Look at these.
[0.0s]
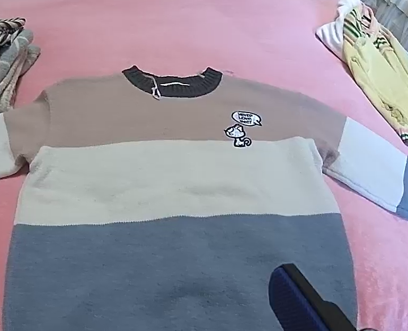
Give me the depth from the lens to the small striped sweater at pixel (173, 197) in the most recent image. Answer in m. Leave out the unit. 0.426
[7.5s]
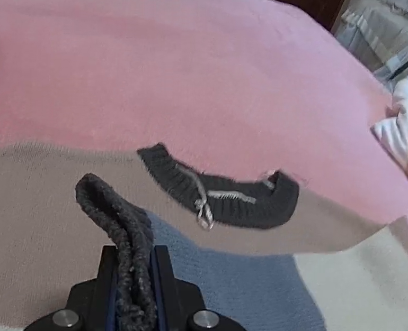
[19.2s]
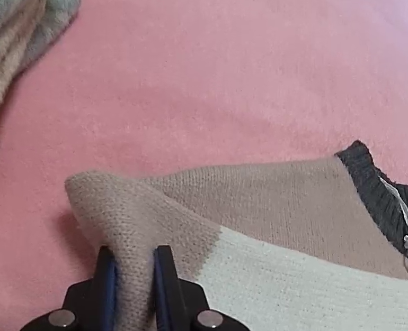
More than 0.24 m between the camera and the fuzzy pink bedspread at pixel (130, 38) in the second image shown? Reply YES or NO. YES.
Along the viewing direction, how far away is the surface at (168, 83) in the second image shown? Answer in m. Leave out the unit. 0.439
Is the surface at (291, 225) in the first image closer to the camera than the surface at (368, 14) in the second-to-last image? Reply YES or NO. YES.
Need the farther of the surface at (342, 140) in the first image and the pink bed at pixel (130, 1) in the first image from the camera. pink bed at pixel (130, 1) in the first image
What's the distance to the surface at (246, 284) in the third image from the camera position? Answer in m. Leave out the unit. 0.131
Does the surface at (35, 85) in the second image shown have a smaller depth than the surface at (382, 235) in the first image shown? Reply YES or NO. YES.
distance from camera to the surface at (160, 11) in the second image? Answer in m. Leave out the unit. 0.700
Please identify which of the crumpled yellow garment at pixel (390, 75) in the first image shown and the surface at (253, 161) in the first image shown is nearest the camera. surface at (253, 161) in the first image shown
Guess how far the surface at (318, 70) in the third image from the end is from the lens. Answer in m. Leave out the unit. 0.676
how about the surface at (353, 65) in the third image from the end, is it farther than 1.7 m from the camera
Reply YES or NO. NO.
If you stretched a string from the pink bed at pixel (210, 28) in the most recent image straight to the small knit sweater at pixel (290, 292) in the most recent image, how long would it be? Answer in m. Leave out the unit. 0.208
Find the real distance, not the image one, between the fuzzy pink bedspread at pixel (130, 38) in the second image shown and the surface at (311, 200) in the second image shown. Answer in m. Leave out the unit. 0.391
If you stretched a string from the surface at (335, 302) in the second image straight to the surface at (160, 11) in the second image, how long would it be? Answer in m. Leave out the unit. 0.687
